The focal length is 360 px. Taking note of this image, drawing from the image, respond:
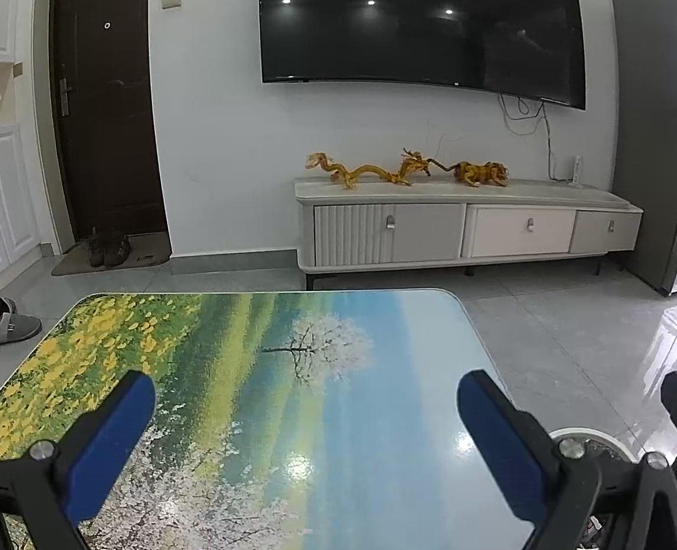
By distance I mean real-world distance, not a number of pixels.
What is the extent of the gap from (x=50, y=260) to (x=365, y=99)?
81.60 inches

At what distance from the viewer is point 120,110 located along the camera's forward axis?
5.643ft

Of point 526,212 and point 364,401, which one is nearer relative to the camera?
point 364,401

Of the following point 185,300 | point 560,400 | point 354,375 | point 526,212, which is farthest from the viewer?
point 526,212

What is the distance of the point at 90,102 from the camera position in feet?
5.449

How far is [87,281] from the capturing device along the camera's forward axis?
1525 millimetres

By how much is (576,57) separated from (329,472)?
6.510ft

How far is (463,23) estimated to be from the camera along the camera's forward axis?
1182 millimetres

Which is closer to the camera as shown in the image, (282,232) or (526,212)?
(526,212)

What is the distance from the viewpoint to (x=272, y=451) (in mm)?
272

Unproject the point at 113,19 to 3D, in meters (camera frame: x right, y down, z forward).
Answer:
(-1.329, -1.561, 1.458)

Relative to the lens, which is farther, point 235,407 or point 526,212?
point 526,212

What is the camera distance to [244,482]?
0.793ft

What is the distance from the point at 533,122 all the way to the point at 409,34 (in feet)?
2.473

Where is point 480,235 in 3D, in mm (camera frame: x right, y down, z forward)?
(576, -157, 1372)

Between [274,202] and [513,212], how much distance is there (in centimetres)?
100.6

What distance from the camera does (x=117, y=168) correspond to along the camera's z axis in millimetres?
1869

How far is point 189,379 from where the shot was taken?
0.345 meters

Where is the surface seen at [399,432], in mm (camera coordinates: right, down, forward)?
(55, 137, 292)

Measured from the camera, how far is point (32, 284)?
4.864 feet

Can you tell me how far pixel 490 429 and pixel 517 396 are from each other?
100.4 cm

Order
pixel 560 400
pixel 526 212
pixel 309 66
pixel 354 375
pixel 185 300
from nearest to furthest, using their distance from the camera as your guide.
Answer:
pixel 354 375
pixel 185 300
pixel 560 400
pixel 309 66
pixel 526 212

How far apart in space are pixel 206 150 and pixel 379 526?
58.00 inches
